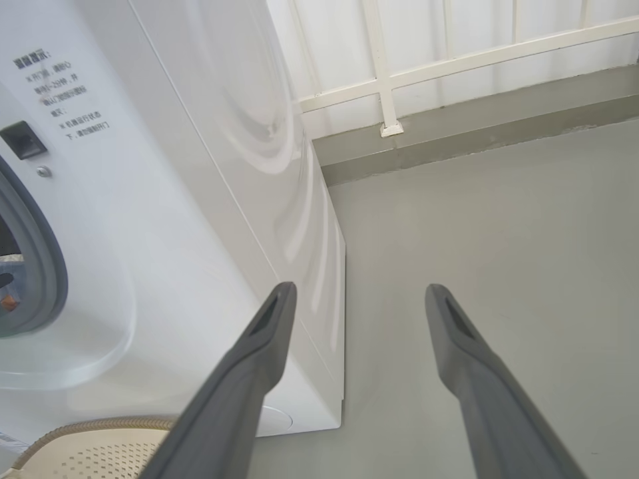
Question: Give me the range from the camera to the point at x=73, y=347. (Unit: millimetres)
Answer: Roughly 364 mm.

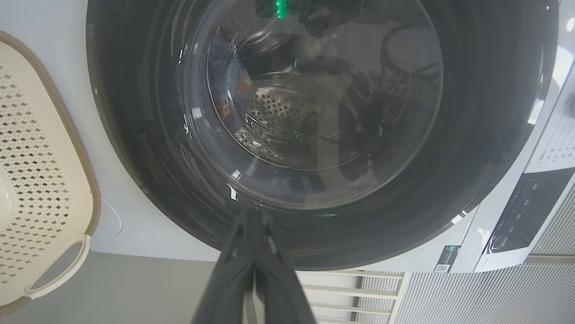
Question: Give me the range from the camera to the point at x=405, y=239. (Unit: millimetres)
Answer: Roughly 372 mm.

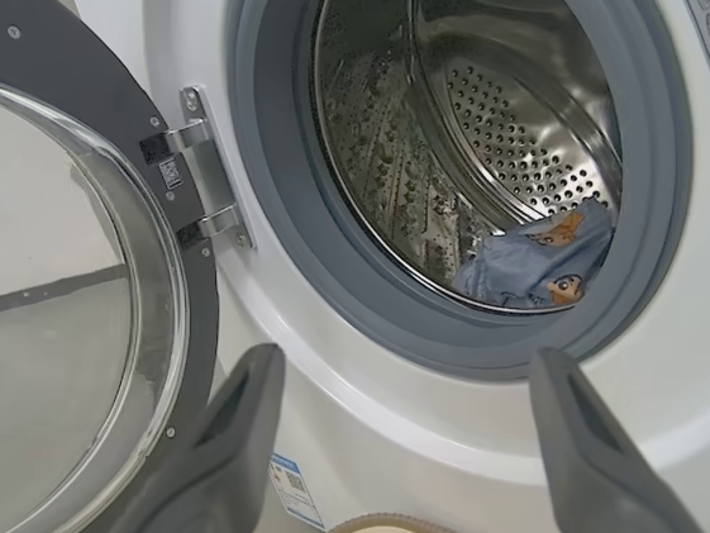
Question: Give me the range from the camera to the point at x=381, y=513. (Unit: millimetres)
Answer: Roughly 575 mm.

